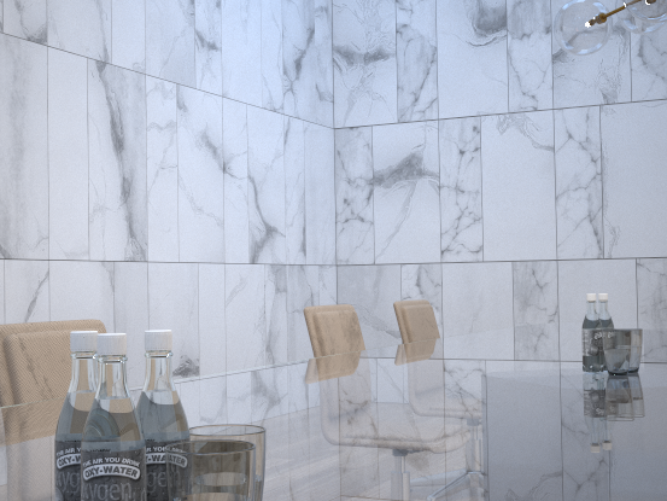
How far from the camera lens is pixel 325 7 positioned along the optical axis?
9.70 meters

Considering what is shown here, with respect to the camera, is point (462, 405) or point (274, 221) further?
point (274, 221)

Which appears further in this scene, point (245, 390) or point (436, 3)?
point (436, 3)

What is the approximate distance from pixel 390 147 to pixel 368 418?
302 inches

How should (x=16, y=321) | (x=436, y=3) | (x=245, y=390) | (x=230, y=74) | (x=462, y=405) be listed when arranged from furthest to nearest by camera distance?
(x=436, y=3) > (x=230, y=74) > (x=16, y=321) > (x=245, y=390) > (x=462, y=405)

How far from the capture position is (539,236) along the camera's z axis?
8994 mm

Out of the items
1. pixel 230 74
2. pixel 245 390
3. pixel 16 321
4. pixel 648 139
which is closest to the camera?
pixel 245 390

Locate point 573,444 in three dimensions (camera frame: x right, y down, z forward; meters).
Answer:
(0.37, 0.30, 1.66)

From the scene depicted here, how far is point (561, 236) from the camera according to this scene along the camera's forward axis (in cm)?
891

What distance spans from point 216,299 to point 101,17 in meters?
2.25

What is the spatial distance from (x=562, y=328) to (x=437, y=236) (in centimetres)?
383

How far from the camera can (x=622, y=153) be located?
28.6ft

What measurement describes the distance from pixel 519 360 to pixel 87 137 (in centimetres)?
385

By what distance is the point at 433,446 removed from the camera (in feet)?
5.46

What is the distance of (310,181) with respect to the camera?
30.6 ft

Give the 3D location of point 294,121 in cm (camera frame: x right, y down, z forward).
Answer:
(-33, -110, 908)

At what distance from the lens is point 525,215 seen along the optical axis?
9043 mm

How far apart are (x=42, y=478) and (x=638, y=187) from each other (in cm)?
783

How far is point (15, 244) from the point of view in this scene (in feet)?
19.3

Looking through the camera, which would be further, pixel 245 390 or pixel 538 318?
pixel 538 318

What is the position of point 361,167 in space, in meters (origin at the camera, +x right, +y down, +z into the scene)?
(0.25, -0.75, 9.68)

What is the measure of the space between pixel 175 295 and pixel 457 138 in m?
3.19

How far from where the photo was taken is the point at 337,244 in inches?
384
